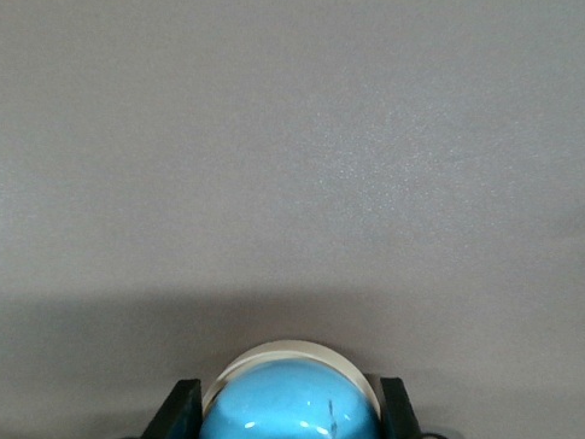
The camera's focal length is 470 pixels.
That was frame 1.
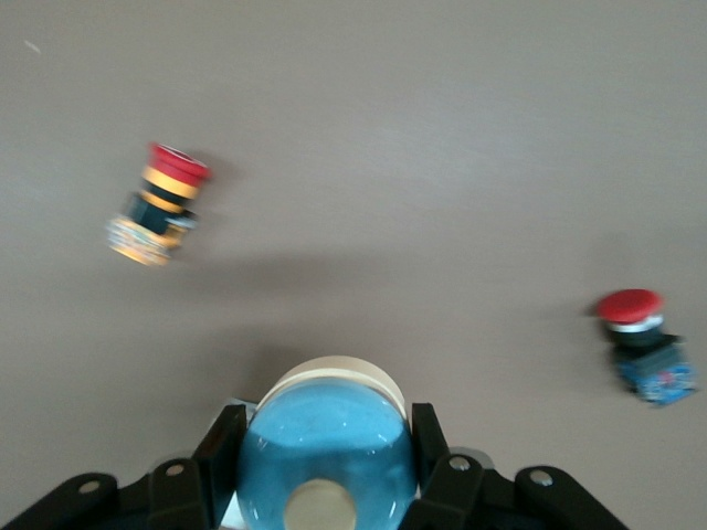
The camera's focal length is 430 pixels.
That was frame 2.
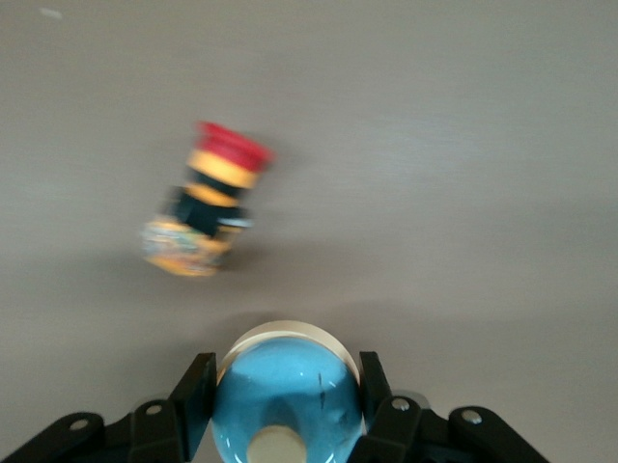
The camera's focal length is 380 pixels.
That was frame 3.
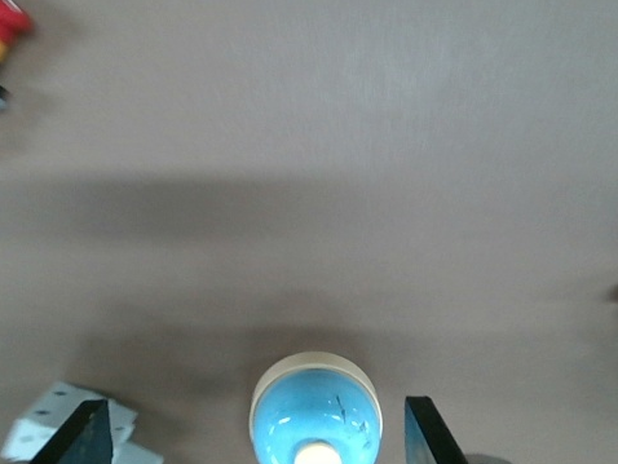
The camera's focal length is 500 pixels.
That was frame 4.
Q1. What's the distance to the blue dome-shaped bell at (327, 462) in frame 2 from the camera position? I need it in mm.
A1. 126

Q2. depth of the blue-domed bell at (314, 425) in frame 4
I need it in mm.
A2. 213

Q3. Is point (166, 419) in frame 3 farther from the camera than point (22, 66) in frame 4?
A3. no

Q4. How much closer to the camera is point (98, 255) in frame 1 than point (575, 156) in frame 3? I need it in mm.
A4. 41

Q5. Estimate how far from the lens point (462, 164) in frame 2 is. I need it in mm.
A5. 302

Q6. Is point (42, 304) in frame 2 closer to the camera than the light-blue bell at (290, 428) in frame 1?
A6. no

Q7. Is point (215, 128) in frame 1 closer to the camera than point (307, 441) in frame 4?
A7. yes

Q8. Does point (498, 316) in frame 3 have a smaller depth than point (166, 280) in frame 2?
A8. yes

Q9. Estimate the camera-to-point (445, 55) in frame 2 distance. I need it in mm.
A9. 293

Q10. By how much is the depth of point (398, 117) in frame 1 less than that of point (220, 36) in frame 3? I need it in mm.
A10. 41

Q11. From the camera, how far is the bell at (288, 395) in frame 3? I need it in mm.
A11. 133

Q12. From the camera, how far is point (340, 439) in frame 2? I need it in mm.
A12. 129

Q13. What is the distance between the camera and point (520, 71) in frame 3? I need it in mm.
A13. 209

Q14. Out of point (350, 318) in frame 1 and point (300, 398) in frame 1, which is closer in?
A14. point (300, 398) in frame 1

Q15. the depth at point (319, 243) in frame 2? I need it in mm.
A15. 310

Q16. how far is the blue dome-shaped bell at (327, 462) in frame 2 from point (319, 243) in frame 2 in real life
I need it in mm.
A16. 199

